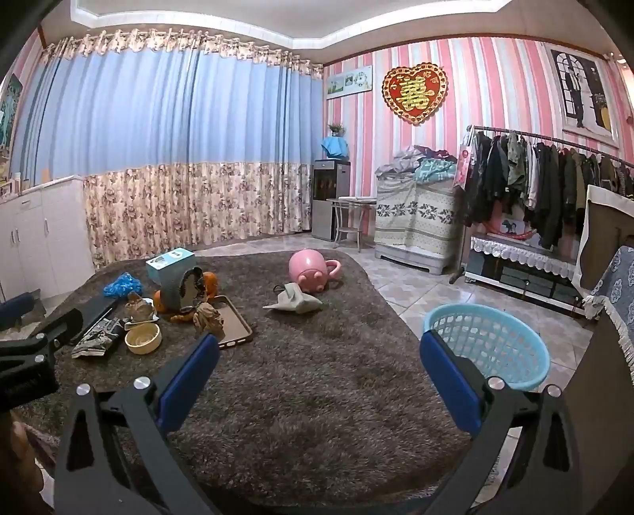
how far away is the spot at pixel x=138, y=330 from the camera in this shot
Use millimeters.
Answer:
283 millimeters.
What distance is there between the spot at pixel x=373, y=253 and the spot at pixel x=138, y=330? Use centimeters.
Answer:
241.7 centimeters.
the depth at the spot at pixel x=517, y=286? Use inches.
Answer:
57.4 inches.
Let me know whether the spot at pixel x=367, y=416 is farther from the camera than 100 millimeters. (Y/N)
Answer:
Y.
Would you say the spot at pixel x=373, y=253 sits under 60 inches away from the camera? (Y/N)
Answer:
N.
